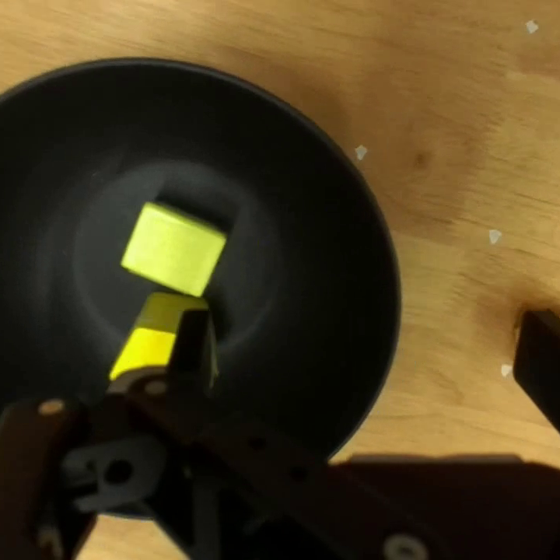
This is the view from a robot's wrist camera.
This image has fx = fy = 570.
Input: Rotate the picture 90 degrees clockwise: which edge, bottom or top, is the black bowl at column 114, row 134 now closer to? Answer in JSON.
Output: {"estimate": "top"}
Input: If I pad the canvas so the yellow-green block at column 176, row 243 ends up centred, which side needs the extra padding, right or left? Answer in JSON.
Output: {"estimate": "left"}
